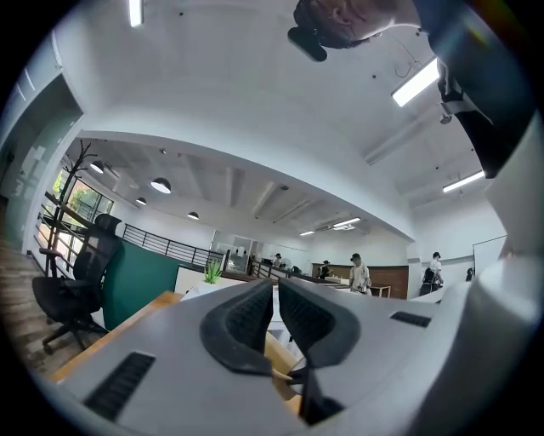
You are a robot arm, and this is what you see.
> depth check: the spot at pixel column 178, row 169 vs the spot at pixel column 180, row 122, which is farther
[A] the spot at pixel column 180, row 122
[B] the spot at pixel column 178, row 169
B
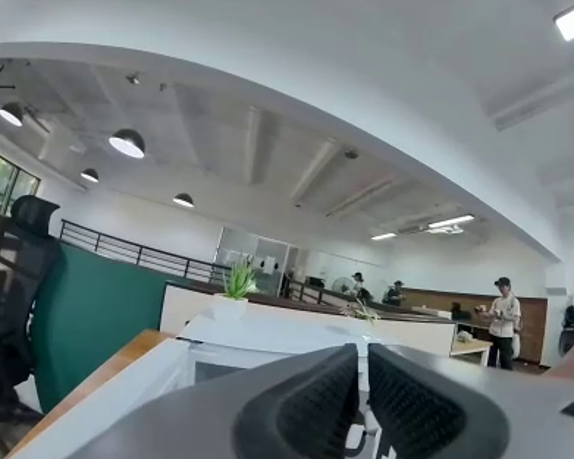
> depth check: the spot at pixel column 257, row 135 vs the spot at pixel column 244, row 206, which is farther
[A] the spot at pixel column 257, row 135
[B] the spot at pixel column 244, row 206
B
